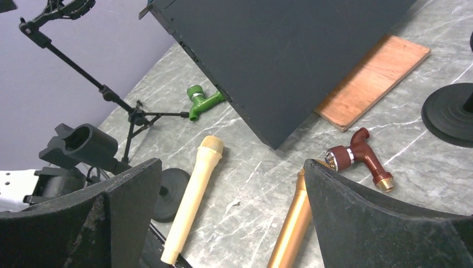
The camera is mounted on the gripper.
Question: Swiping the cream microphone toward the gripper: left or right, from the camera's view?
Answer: Right

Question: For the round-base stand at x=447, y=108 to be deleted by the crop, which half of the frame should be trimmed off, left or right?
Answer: Right

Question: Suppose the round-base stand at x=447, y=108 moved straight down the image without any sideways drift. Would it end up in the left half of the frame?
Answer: No

